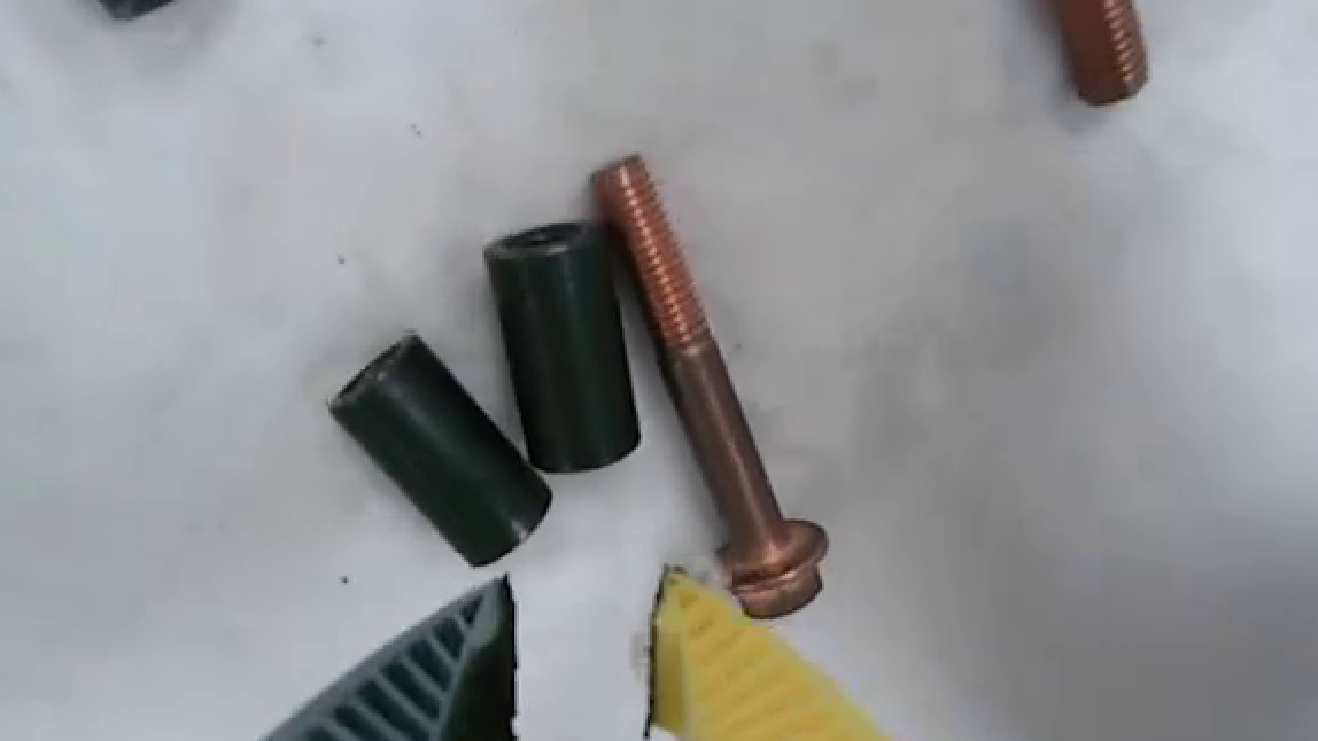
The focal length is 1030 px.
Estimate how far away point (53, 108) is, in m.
0.158
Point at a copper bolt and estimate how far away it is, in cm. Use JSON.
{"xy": [694, 386], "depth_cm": 16.1}
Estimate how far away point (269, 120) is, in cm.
15.8
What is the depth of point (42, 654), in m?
0.193
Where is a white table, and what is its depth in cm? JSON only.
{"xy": [1002, 349], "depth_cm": 16.6}
